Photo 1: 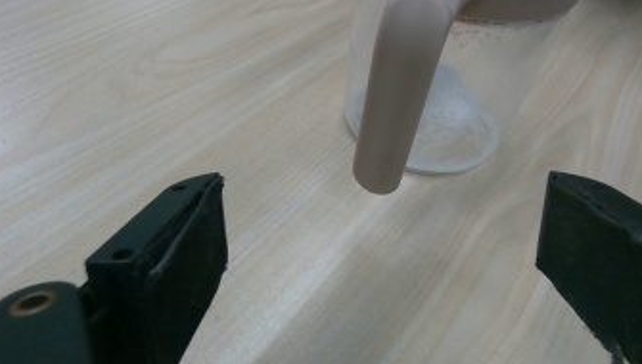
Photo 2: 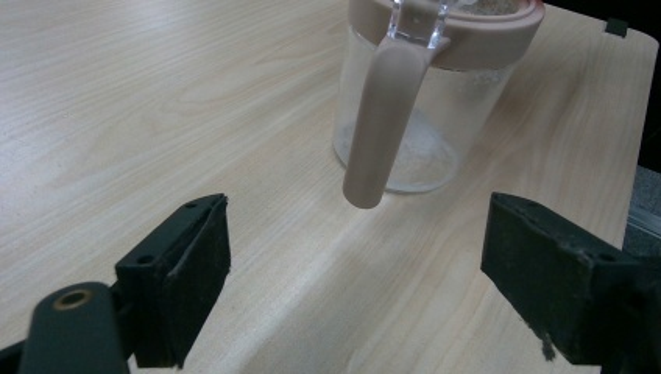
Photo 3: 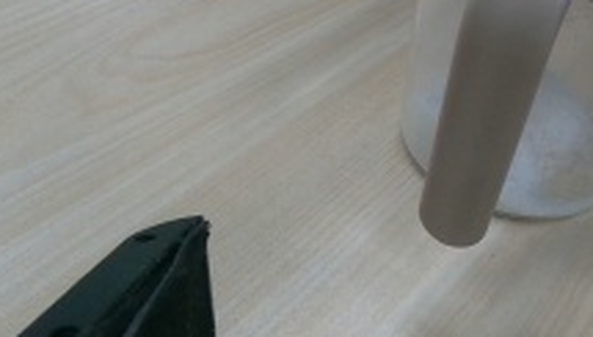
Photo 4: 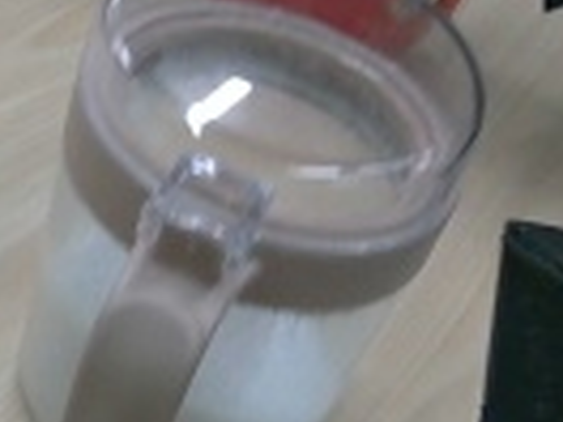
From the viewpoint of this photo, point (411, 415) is 26.6 cm away.
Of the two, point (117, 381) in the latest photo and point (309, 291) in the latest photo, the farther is point (309, 291) in the latest photo.
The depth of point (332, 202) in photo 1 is 17.1 cm.
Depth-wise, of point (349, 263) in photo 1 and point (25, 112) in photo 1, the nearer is point (349, 263) in photo 1.
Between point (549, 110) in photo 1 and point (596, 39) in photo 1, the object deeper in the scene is point (596, 39) in photo 1.
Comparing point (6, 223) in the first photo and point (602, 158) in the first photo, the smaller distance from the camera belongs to point (6, 223) in the first photo.
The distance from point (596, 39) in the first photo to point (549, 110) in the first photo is 10.3 cm.
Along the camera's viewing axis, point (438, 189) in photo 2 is 19.1 cm out.
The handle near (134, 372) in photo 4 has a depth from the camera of 14.4 cm.
